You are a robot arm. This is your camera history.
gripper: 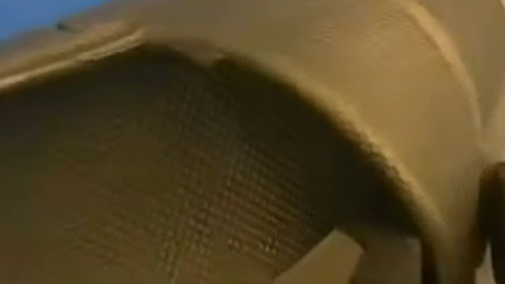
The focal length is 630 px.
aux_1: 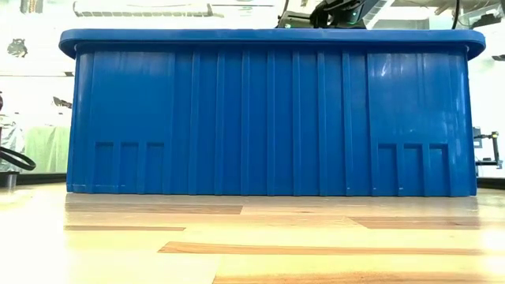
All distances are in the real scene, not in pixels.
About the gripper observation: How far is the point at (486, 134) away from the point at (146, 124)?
5.3 cm
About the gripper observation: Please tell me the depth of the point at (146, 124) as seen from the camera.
10.5 cm
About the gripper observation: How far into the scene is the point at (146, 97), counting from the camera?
10.4 cm
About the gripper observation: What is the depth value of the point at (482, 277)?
9.4 cm
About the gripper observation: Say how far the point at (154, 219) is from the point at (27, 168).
2.1 cm
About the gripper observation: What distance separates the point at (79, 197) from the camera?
10.8 cm
